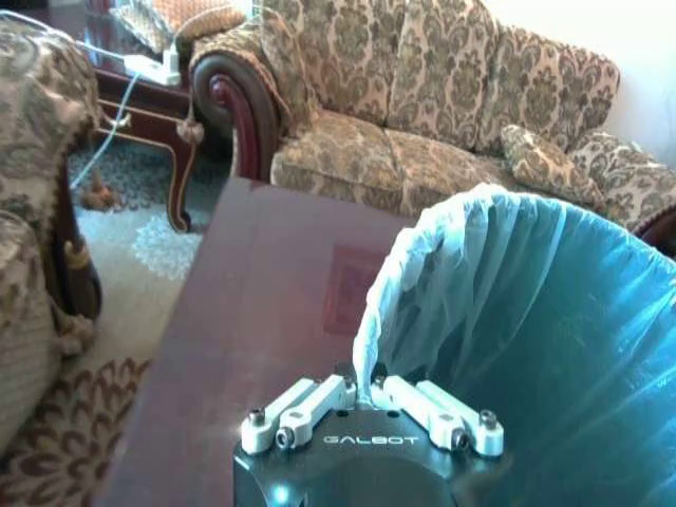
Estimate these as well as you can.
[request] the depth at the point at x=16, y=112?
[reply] Depth: 74.3 centimetres.
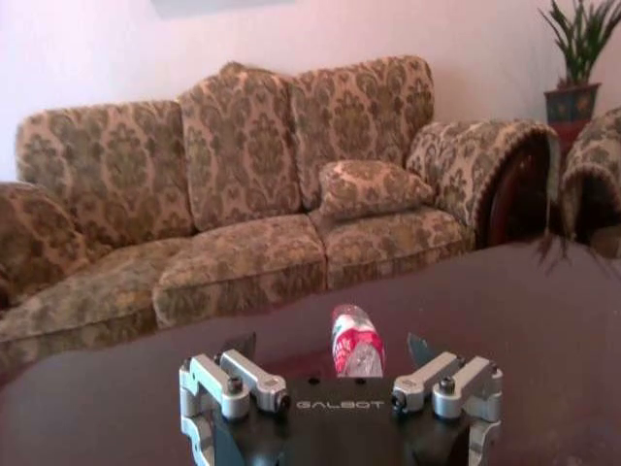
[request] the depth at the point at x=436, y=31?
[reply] Depth: 184.1 centimetres.
